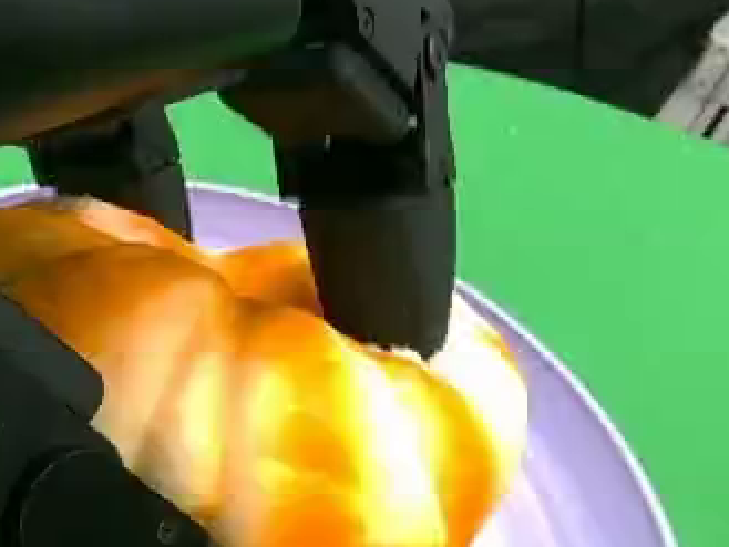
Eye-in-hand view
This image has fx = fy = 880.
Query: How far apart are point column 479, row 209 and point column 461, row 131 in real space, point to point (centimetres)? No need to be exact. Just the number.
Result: 7
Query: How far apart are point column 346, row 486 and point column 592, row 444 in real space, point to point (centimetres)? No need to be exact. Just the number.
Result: 11
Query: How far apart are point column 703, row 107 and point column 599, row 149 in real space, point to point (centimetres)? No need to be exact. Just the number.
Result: 59
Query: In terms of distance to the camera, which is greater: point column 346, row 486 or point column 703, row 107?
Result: point column 703, row 107
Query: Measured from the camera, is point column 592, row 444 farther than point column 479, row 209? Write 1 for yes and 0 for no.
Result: 0
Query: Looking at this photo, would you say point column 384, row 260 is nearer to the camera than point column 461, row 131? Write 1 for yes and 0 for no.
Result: 1
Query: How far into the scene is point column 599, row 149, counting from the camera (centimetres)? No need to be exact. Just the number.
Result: 45
